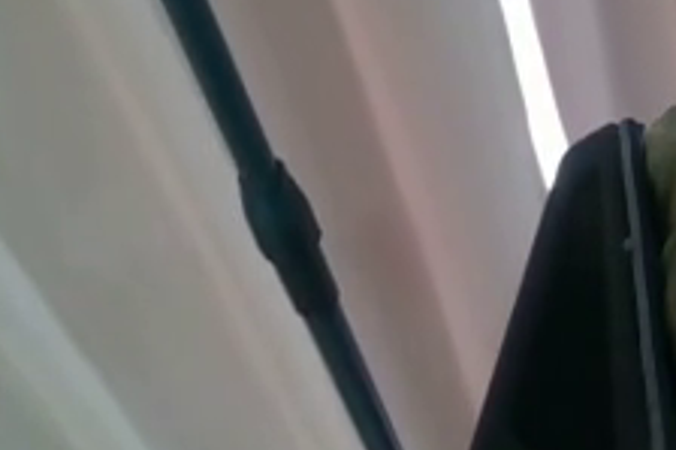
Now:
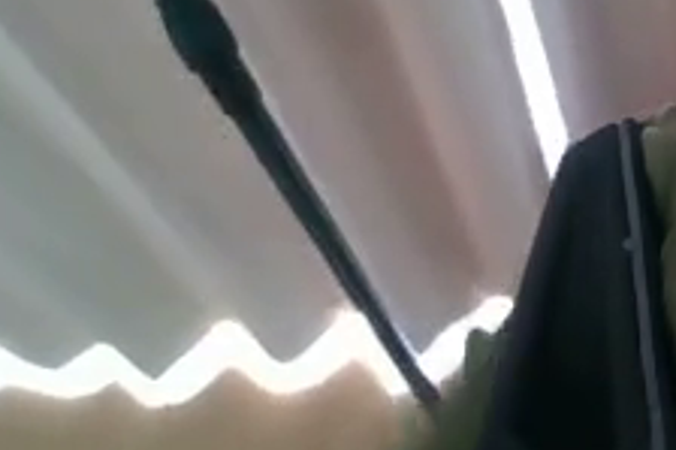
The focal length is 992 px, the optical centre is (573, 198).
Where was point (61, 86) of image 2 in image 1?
[81, 346]
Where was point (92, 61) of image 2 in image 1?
[116, 317]
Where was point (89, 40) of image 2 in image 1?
[115, 293]
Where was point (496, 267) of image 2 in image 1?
out of view
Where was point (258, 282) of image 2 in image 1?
out of view
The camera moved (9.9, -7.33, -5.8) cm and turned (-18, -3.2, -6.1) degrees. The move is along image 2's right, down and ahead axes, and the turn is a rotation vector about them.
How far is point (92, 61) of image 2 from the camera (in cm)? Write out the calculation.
Match in image 1: (116, 317)
Lens distortion: small
Without the rotation = (116, 317) rotated by (18, 3.2, 6.1) degrees = (180, -43)
Parallax in y = -43 - 61 = -104 px
Pixels from centre = -43 - 198 = -241 px
Depth = (focal length · move down - pixels from centre · move ahead) / parallax = (992 · (-7.33) - (-241) · (-5.8)) / (-104) = (-7271.36 - 1397.8) / (-104) = -8669.16 / (-104) = 83.4 cm
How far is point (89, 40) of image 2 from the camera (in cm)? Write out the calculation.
Match in image 1: (115, 293)
Lens distortion: small
Without the rotation = (115, 293) rotated by (18, 3.2, 6.1) degrees = (179, -68)
Parallax in y = -68 - 40 = -108 px
Pixels from centre = -68 - 198 = -266 px
Depth = (focal length · move down - pixels from centre · move ahead) / parallax = (992 · (-7.33) - (-266) · (-5.8)) / (-108) = (-7271.36 - 1542.8) / (-108) = -8814.16 / (-108) = 81.6 cm
